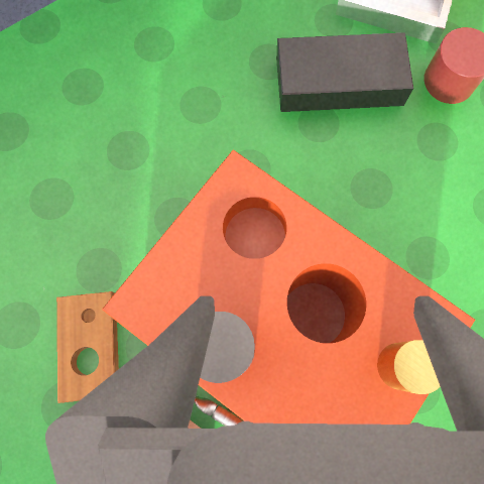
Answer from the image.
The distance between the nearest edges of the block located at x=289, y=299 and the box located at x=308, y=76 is 6.6 centimeters.
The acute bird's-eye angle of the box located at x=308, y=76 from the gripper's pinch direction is 4°.
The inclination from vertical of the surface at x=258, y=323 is 90°.
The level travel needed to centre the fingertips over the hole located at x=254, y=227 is 5.0 centimeters.
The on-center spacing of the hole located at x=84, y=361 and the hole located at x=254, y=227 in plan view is 11.7 centimeters.
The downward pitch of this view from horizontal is 76°.
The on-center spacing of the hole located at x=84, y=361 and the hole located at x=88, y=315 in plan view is 2.6 centimeters.
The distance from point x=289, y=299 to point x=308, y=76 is 14.3 centimeters.
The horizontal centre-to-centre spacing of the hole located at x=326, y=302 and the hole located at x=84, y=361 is 13.6 centimeters.
